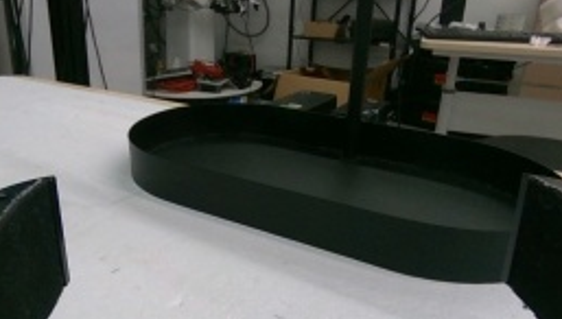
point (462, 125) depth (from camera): 1.785 meters
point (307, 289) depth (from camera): 0.219 meters
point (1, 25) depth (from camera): 2.217 meters
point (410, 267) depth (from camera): 0.236 meters
